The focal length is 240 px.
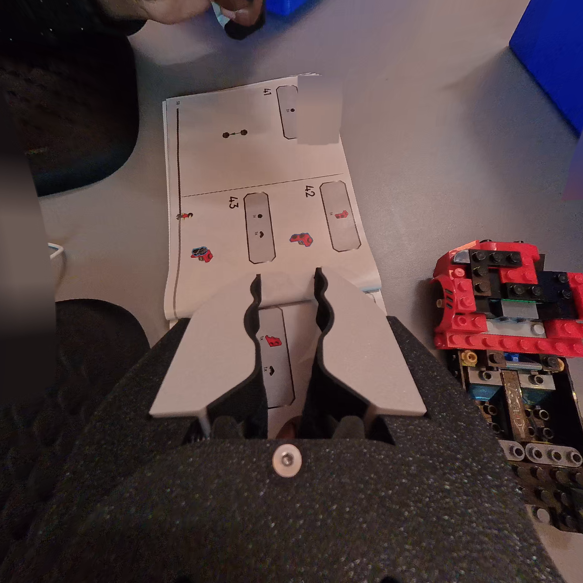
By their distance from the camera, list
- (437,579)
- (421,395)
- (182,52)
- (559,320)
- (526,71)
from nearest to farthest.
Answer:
(437,579), (421,395), (559,320), (526,71), (182,52)

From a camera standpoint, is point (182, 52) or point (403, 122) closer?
point (403, 122)

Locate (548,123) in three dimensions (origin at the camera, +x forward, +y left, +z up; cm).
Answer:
(17.6, -18.5, 12.1)

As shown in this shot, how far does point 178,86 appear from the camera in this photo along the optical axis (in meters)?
0.206

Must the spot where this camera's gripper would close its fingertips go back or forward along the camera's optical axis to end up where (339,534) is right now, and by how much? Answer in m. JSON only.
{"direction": "back", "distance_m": 0.103}

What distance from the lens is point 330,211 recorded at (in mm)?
163

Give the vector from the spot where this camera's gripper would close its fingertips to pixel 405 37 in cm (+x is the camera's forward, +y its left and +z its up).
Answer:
(6.6, -9.9, 20.8)

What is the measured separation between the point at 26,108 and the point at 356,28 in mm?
273

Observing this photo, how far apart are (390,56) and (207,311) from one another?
0.846ft

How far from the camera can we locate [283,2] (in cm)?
20.4

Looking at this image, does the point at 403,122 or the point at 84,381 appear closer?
the point at 84,381

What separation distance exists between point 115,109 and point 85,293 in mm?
141

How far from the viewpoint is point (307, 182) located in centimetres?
17.1

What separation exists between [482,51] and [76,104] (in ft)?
1.050

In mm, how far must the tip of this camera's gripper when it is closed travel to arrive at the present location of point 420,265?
81

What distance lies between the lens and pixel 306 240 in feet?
0.518

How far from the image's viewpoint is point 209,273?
0.154m

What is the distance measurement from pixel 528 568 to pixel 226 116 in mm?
256

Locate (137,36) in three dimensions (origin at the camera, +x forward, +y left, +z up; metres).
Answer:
(0.227, 0.143, 0.237)

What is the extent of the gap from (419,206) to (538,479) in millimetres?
152

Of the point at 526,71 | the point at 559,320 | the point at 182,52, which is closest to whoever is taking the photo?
the point at 559,320

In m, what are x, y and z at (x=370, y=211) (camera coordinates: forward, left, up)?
(0.163, -0.052, 0.053)

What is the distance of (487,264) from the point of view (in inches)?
4.77

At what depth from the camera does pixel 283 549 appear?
0.128 ft

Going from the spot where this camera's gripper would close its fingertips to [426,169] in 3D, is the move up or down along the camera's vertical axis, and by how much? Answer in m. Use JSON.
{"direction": "up", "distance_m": 0.075}

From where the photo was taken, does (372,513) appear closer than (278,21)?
Yes

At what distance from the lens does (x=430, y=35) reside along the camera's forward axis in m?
0.209
